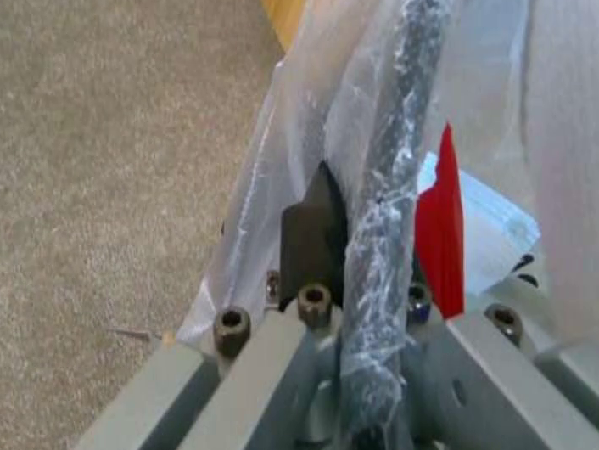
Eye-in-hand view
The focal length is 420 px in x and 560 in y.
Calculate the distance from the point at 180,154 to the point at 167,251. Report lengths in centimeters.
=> 9
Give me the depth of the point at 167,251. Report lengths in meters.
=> 0.43
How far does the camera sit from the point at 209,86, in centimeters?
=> 52
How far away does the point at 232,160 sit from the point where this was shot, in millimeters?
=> 497
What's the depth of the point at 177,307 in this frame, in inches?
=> 16
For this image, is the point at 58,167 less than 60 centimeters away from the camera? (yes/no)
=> yes
